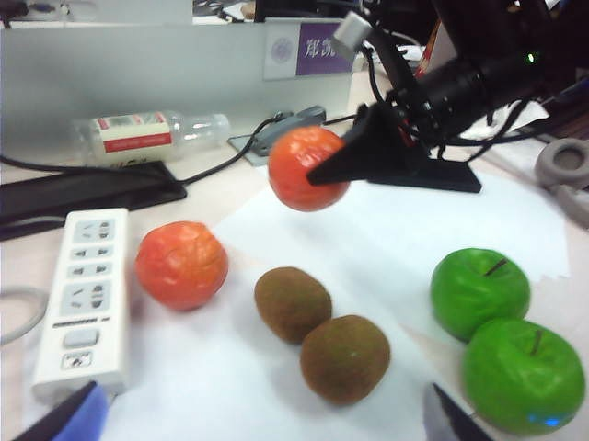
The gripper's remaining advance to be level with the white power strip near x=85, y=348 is 14.3 cm.
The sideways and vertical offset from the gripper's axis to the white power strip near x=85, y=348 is 14.0 cm left and 13.6 cm down.
